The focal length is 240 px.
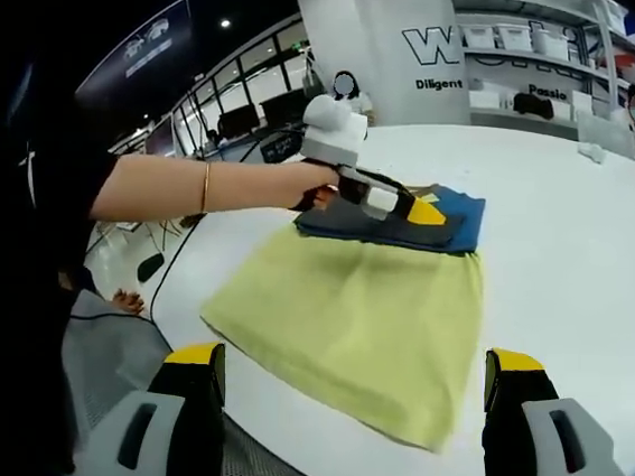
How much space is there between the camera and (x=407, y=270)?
278 mm

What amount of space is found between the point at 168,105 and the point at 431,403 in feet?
23.42

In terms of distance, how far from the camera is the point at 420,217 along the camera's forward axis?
0.846ft

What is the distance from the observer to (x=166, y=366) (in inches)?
2.98

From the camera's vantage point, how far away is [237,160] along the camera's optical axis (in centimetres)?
234.1

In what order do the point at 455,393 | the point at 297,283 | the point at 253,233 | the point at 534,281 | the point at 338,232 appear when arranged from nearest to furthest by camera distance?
the point at 455,393 < the point at 534,281 < the point at 297,283 < the point at 338,232 < the point at 253,233

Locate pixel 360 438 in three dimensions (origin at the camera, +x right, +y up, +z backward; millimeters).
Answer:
(29, -167, -142)

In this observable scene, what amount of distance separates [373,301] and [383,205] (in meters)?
0.11

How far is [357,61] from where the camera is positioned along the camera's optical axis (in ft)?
6.41

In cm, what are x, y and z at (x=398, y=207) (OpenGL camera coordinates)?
(9.3, 3.6, -26.2)

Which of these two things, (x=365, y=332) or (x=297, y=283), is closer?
(x=365, y=332)

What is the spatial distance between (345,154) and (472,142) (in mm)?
633

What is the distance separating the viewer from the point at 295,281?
1.061 feet

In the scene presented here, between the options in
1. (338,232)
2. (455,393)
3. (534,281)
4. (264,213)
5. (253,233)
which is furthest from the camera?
(264,213)

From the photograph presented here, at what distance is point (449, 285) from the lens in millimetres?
237

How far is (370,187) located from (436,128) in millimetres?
840

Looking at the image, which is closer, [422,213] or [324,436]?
[324,436]

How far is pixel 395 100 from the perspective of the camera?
224.2cm

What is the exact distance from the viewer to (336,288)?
0.29 m

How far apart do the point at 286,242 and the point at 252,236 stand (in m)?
0.11

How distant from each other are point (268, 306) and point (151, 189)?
202 millimetres

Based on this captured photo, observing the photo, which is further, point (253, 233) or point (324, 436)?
point (253, 233)

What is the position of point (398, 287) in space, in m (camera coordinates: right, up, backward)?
(0.094, -0.058, -0.261)
